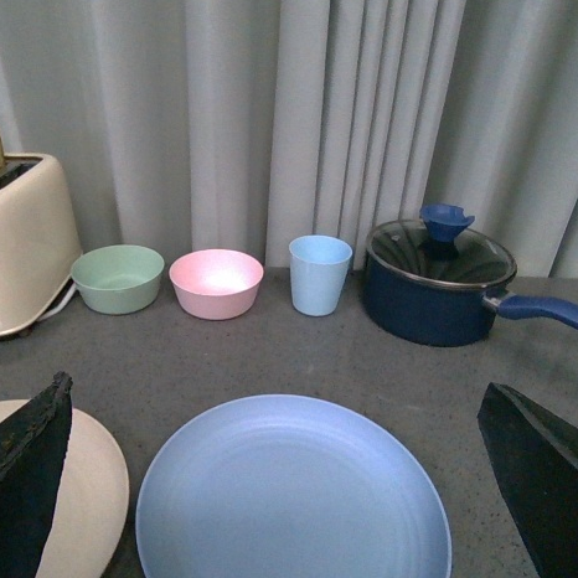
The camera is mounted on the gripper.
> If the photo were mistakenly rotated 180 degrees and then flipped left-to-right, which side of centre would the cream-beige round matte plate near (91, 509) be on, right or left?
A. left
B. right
A.
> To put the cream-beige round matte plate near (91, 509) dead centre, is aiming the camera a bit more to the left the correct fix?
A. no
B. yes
B.
